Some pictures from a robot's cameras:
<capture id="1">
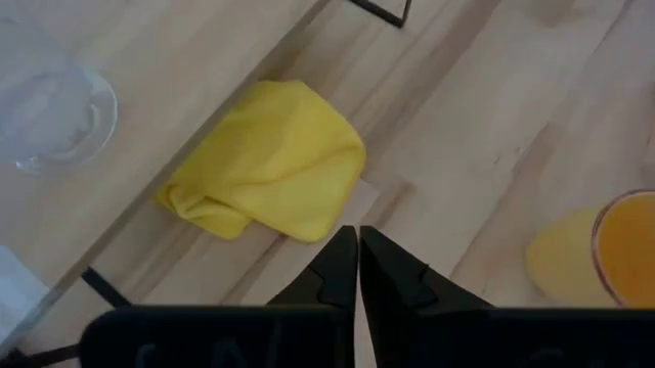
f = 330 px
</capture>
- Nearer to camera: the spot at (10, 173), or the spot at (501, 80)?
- The spot at (10, 173).
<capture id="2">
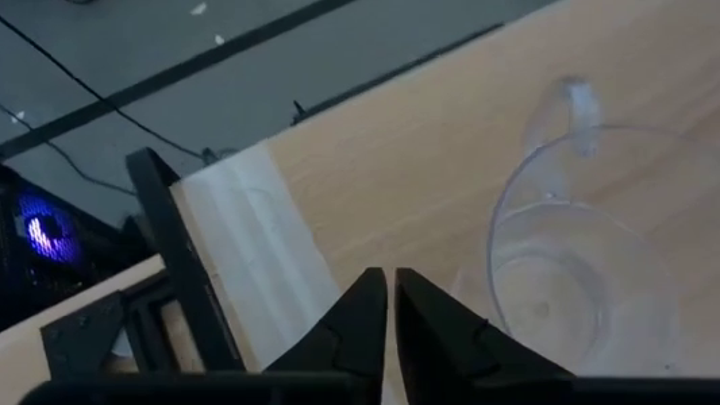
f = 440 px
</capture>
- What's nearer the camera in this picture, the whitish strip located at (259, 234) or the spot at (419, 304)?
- The closer one is the spot at (419, 304).
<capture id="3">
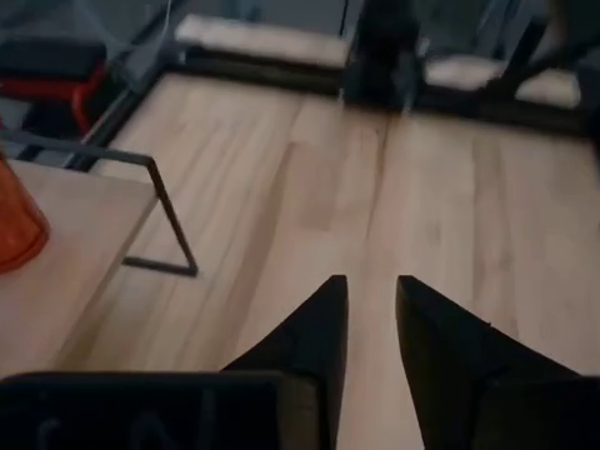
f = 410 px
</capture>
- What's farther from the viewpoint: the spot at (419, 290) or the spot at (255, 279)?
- The spot at (255, 279) sits farther back.
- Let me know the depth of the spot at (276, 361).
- 63 millimetres.
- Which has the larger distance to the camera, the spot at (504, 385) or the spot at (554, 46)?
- The spot at (554, 46) is further.
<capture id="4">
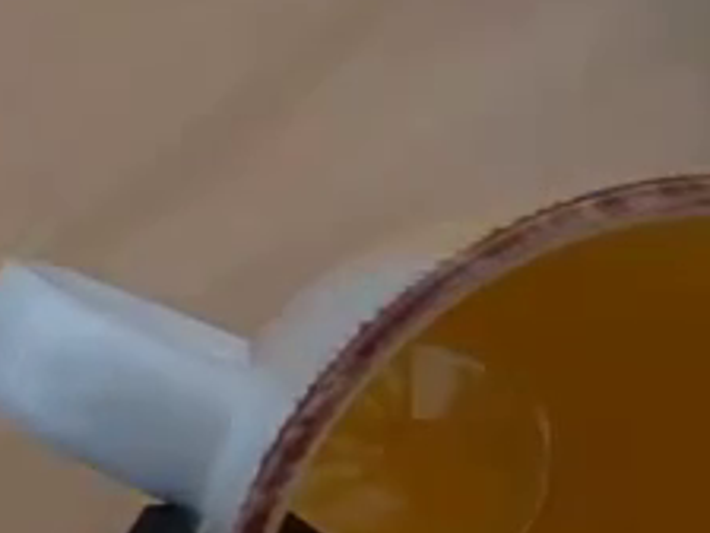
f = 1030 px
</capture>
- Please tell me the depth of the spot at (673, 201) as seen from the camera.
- Its depth is about 95 millimetres.
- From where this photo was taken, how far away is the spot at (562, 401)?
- About 140 millimetres from the camera.
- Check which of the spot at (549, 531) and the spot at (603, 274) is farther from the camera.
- Probably the spot at (549, 531).
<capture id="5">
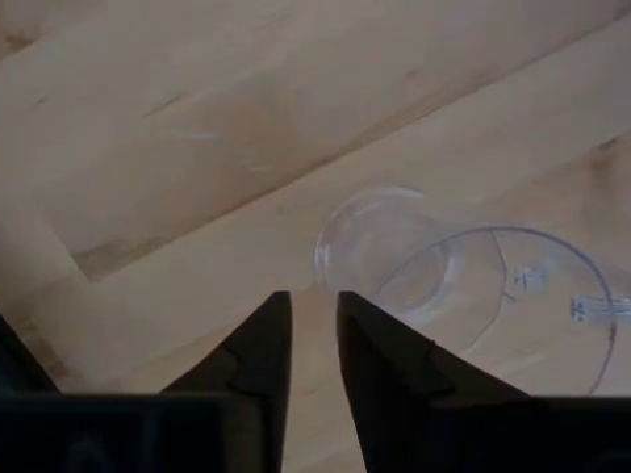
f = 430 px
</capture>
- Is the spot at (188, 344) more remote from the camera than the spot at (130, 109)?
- yes
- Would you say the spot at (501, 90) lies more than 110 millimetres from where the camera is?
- yes
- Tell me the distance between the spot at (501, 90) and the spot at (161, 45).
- About 140 millimetres.
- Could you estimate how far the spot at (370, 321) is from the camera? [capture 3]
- Approximately 435 millimetres.
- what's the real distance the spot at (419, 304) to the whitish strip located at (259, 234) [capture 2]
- I'd say 122 millimetres.
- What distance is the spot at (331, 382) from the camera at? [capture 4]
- The depth is 87 millimetres.
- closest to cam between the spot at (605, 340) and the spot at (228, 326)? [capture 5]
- The spot at (228, 326), by the look of it.
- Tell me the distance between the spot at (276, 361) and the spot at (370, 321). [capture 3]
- approx 391 millimetres
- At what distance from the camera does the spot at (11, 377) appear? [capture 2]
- 317 millimetres or so.
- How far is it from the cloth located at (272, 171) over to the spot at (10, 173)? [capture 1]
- Approximately 181 millimetres.
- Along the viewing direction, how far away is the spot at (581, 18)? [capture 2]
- It's about 224 millimetres away.
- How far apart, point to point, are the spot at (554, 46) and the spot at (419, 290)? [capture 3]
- About 622 millimetres.
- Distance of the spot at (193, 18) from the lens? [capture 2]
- Close to 1622 millimetres.
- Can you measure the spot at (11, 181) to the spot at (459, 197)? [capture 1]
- About 324 millimetres apart.
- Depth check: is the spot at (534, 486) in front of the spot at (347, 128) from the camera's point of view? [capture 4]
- yes
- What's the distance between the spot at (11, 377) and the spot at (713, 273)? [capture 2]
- Around 440 millimetres.
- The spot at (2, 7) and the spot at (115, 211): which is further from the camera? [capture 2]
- The spot at (2, 7), by depth.
